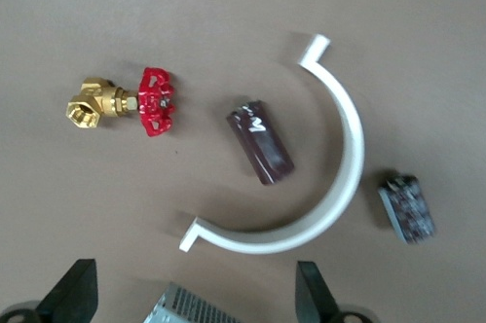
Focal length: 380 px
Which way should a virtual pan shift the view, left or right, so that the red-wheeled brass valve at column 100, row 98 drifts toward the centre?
Left
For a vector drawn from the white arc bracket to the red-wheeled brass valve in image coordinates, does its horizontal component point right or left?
Left
